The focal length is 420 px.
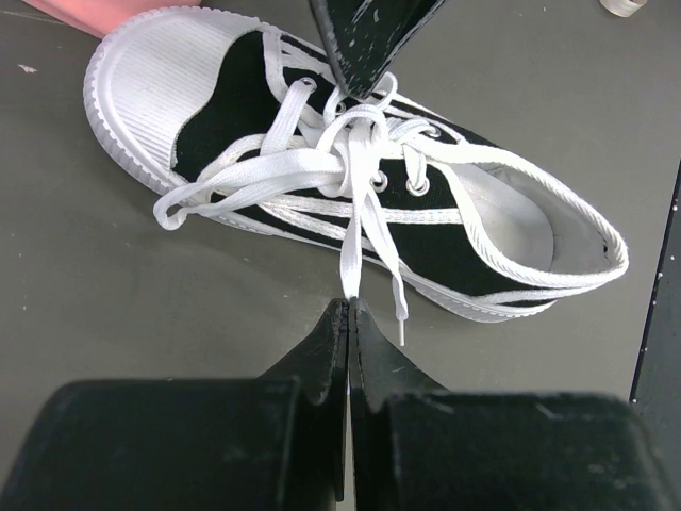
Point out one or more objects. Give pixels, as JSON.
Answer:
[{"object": "lace", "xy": [358, 230]}]

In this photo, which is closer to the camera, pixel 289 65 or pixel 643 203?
pixel 289 65

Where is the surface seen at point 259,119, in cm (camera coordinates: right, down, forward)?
(-3.6, -5.7, 17.3)

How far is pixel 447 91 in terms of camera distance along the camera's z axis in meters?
0.254

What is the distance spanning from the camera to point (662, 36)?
31.7 cm

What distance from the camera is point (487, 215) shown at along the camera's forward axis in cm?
21.6

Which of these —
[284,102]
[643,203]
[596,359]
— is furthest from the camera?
[643,203]

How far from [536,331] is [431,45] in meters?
0.191

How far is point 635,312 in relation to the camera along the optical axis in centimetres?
29.5

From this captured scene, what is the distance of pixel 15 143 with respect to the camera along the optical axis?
182 millimetres

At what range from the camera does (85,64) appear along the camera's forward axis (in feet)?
0.630

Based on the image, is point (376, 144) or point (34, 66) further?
point (34, 66)

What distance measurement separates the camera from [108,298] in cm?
19.0

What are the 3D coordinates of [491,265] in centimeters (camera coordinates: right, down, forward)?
(5.8, 0.4, 16.7)

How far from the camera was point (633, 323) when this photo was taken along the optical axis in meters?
0.294

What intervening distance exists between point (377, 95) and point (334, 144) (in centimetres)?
4.4

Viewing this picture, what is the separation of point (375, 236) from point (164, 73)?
0.108m

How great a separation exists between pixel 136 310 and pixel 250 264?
0.187ft
